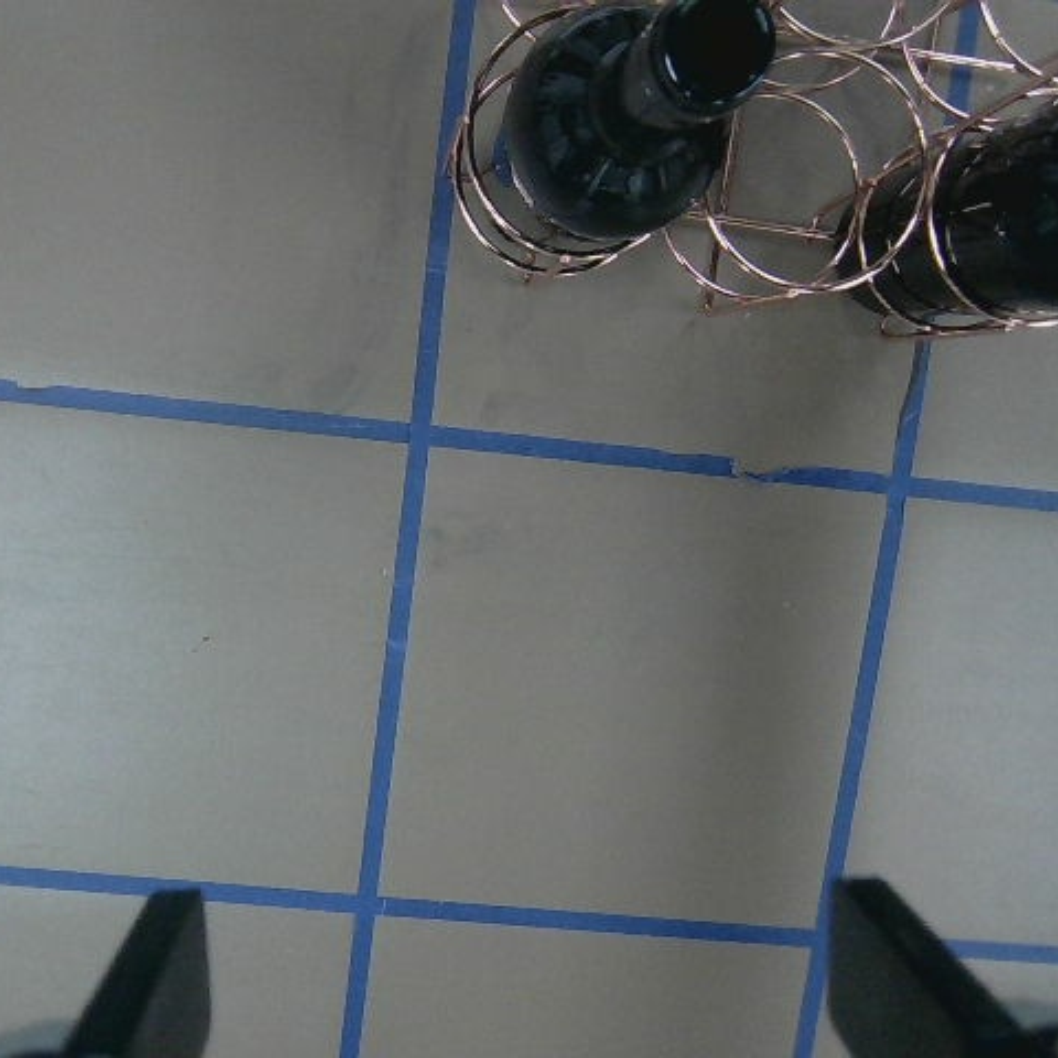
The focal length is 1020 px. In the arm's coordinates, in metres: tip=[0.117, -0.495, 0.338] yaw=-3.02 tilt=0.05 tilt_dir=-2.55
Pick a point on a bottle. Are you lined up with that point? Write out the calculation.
Bottle: at (618, 100)
Going straight down, the gripper lands at: (433, 599)
Gap right in the picture: about 0.043 m
Gap up in the picture: about 0.164 m
Picture right, in the arm's axes = (cos(yaw), sin(yaw)) = (cos(-3.02), sin(-3.02)) = (-0.993, -0.121)
Picture up, in the arm's axes = (-sin(yaw), cos(yaw)) = (0.121, -0.993)
Move = gap right * picture right + gap up * picture up = 0.043 * (-0.993, -0.121) + 0.164 * (0.121, -0.993) = (-0.023, -0.168) m
New position = tip + move = (0.117, -0.495) + (-0.023, -0.168) = (0.094, -0.663) m
Distance to move = sqrt((-0.023)^2 + (-0.168)^2) = 0.170 m
Lined up (within 0.02 m)? 0.170 >= 0.02, so no
